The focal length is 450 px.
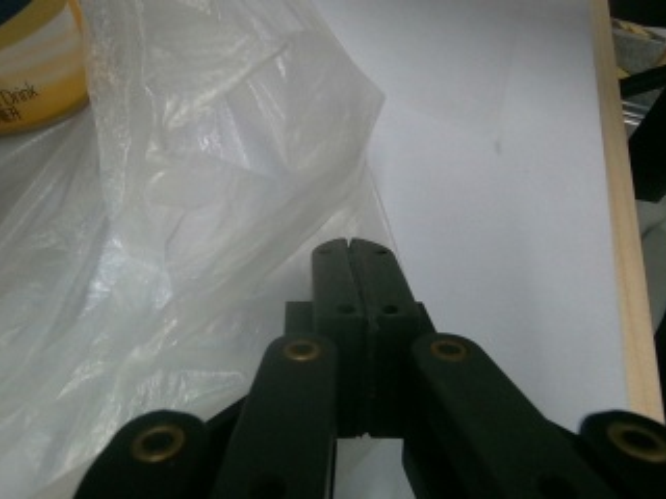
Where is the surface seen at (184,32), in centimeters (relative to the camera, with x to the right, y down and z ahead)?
(-5.0, -7.3, 14.7)

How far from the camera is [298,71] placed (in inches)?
5.88

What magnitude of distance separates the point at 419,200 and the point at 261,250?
0.186 feet

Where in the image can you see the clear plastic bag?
(125,260)

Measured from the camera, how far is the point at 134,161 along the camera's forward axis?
0.11m

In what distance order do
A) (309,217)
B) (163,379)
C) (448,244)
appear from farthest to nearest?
(448,244), (309,217), (163,379)

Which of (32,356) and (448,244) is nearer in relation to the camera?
(32,356)

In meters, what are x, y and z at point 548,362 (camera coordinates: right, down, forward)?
(0.054, 0.029, 0.117)

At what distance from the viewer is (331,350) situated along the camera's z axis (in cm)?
7.1

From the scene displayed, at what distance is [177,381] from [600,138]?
0.16 metres

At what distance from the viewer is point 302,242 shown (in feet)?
0.34

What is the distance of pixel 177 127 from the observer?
12.3cm

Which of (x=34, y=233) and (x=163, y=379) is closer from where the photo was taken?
(x=163, y=379)

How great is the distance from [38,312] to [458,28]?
0.571ft

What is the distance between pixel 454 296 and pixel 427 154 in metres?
0.05

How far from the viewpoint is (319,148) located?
12.4 centimetres

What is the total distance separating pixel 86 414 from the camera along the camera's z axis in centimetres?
8.8

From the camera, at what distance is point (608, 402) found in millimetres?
115
